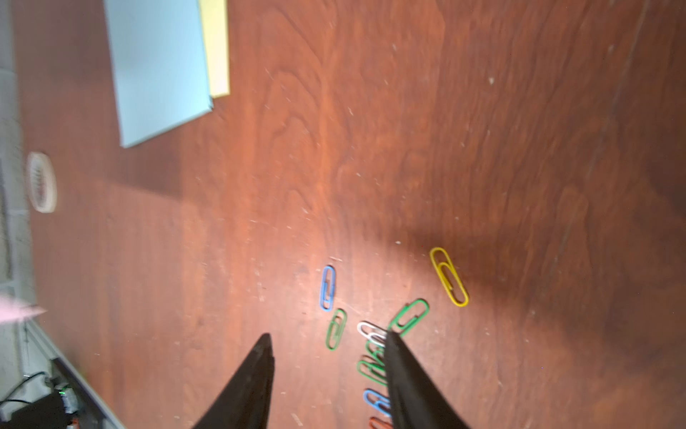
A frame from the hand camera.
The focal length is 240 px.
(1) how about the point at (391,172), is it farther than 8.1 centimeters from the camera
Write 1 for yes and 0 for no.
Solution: 1
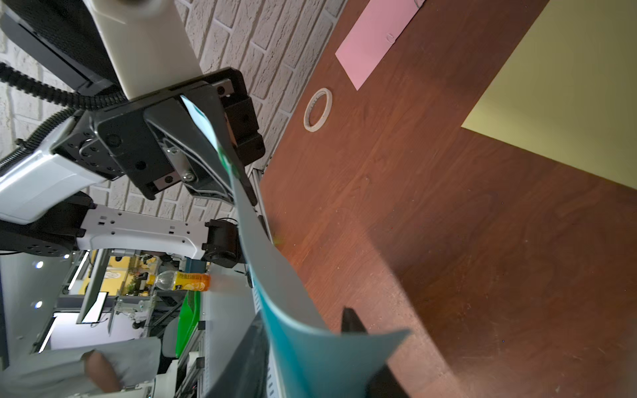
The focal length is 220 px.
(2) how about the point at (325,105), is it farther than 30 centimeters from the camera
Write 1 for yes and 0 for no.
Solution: 1
